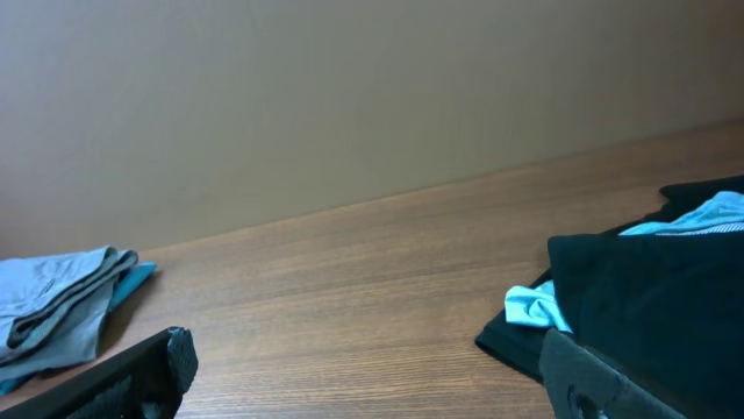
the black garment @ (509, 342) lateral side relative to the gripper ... right
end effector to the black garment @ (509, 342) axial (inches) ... 6
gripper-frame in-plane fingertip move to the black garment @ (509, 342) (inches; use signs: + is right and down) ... [4, 6]
